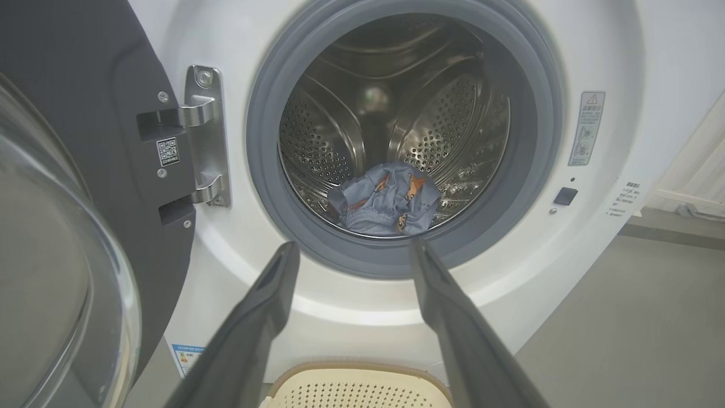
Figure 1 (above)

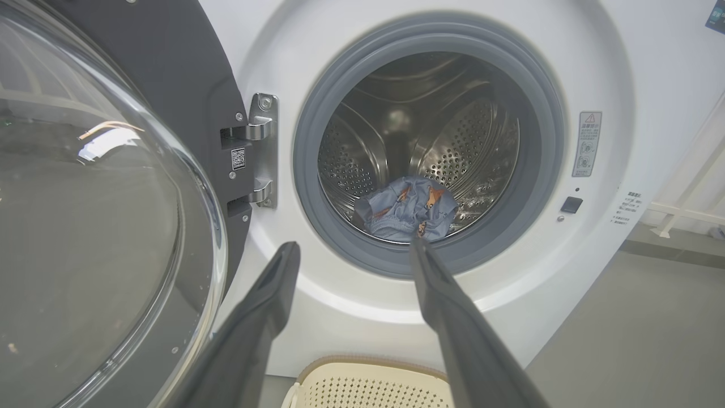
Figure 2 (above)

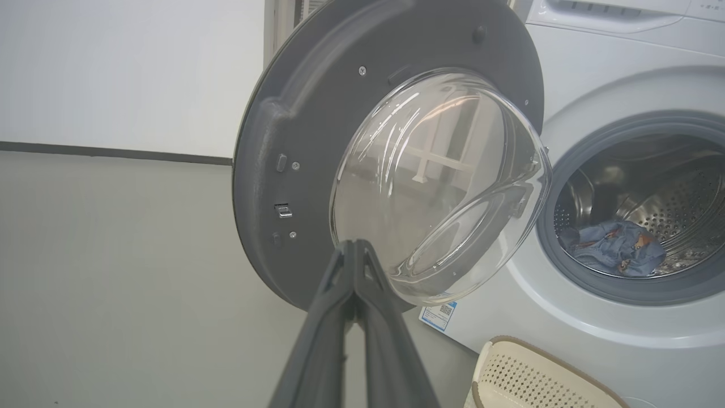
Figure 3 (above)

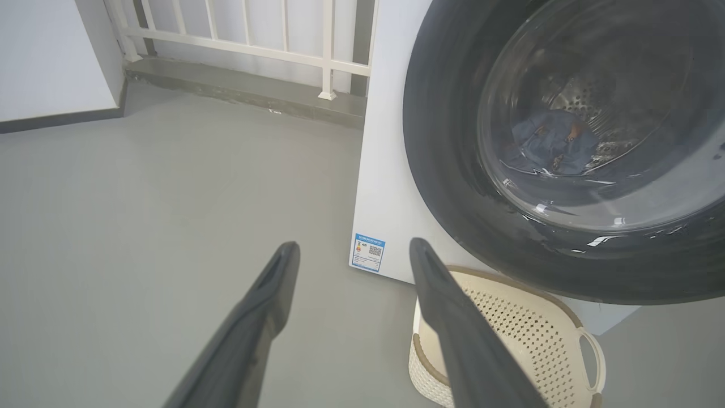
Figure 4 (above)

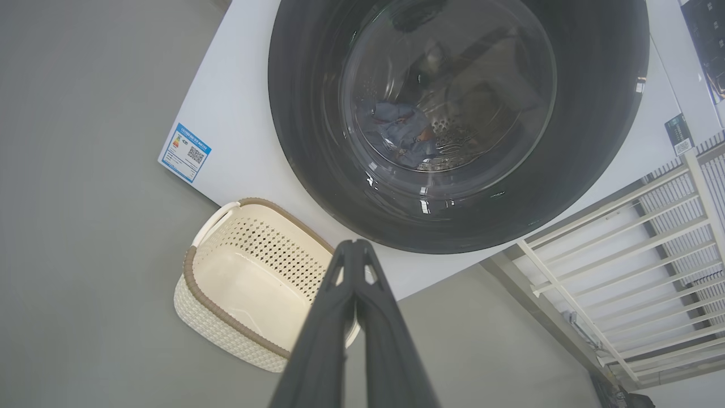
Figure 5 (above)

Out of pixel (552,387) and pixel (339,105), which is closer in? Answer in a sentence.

Between pixel (552,387) and pixel (339,105), the one closer to the camera is pixel (339,105).

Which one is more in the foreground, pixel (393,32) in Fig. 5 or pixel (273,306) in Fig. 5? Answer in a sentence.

Out of pixel (393,32) in Fig. 5 and pixel (273,306) in Fig. 5, closest to the camera is pixel (393,32) in Fig. 5.

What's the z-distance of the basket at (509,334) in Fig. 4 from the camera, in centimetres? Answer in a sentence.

The basket at (509,334) in Fig. 4 is at a depth of 53.0 centimetres.

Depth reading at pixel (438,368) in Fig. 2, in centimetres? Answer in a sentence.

Pixel (438,368) in Fig. 2 appears at a camera distance of 45.8 centimetres.

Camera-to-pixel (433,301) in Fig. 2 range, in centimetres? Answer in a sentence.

The camera is separated from pixel (433,301) in Fig. 2 by 7.3 centimetres.

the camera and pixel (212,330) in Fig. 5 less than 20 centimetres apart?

No

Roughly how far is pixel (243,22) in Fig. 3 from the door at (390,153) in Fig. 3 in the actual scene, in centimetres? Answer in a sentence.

Pixel (243,22) in Fig. 3 and the door at (390,153) in Fig. 3 sit about 131.4 centimetres from each other.

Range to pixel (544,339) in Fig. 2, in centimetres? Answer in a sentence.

From the lens, pixel (544,339) in Fig. 2 is about 43.7 centimetres away.

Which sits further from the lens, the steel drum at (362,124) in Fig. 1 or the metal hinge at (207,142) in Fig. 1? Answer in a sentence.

Comparing the metal hinge at (207,142) in Fig. 1 with the steel drum at (362,124) in Fig. 1, the object at greater depth is the steel drum.

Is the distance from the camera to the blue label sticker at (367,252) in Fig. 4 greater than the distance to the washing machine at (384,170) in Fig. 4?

Yes

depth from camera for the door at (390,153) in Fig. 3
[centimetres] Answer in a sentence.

The door at (390,153) in Fig. 3 lies at roughly 27.0 centimetres from the camera.

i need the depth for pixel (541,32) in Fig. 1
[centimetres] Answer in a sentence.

The camera sees pixel (541,32) in Fig. 1 at a depth of 22.4 centimetres.

